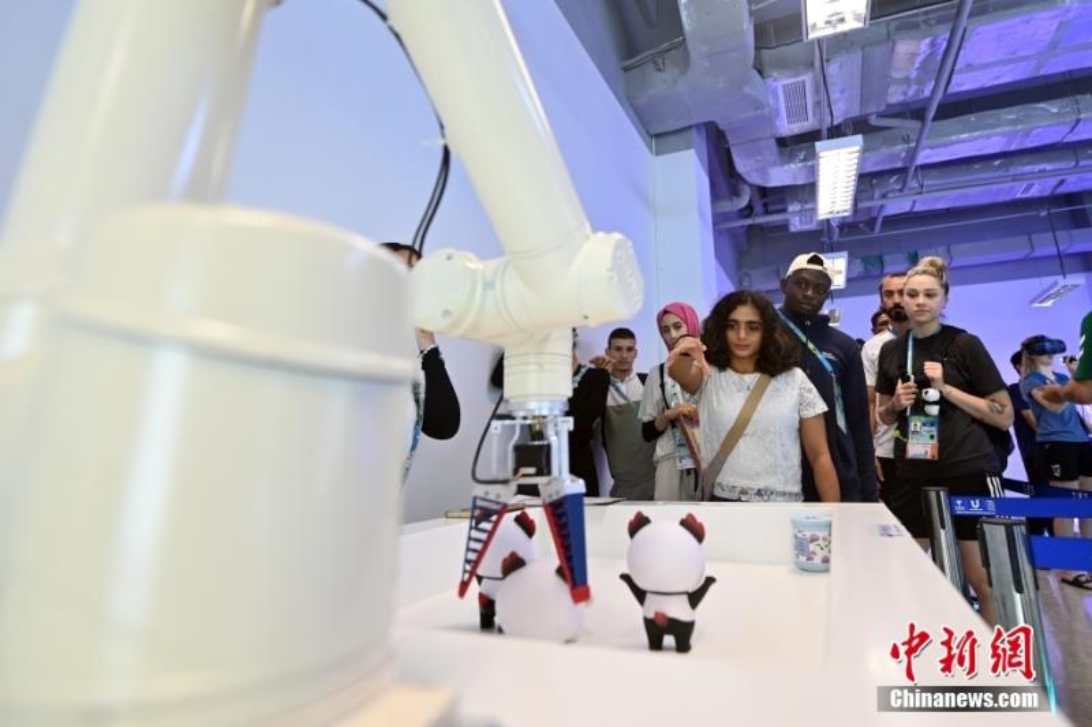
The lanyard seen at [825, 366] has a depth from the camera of 2.57 meters.
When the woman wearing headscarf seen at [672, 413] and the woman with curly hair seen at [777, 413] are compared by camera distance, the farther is the woman wearing headscarf.
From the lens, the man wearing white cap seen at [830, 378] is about 2.56 meters away.
